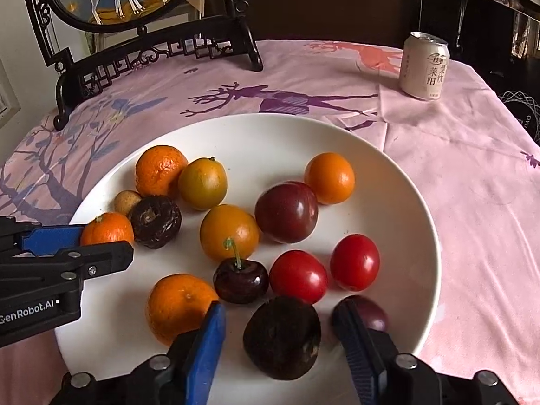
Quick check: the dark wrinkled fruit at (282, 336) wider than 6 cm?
No
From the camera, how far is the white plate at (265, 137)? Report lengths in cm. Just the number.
24.0
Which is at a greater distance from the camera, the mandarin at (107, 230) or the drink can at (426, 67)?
drink can
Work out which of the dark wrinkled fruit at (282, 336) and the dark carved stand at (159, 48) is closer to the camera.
dark wrinkled fruit
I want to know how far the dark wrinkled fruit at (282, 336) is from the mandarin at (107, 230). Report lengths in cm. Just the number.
12.4
